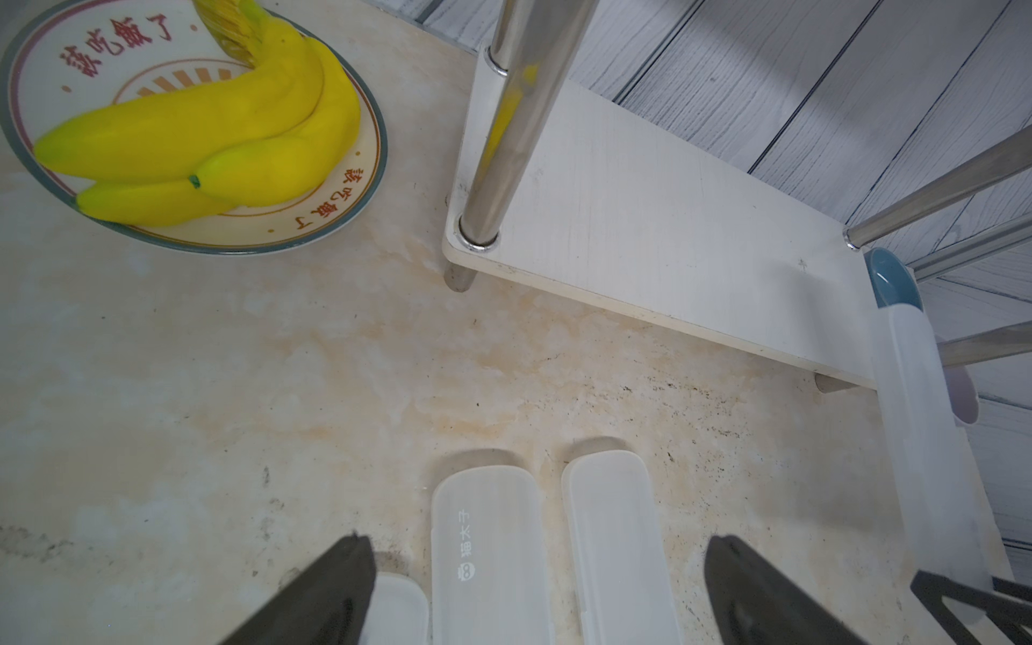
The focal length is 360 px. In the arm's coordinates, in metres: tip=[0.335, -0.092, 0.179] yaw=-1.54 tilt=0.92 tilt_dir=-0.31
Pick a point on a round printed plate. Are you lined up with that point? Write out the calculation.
Round printed plate: at (102, 52)
Where the gripper would land if it went straight down: (426, 515)
Gap right in the picture ≈ -0.228 m
Gap up in the picture ≈ 0.255 m
Picture right, in the arm's axes = (cos(yaw), sin(yaw)) = (cos(-1.54), sin(-1.54)) = (0.031, -1.000)
Picture up, in the arm's axes = (-sin(yaw), cos(yaw)) = (1.000, 0.031)
Move = gap right * picture right + gap up * picture up = -0.228 * (0.031, -1.000) + 0.255 * (1.000, 0.031) = (0.248, 0.236) m
New position = tip + move = (0.335, -0.092) + (0.248, 0.236) = (0.583, 0.144) m
Distance to move = sqrt(0.248^2 + 0.236^2) = 0.342 m
Lined up (within 0.02 m)? 0.342 >= 0.02, so no
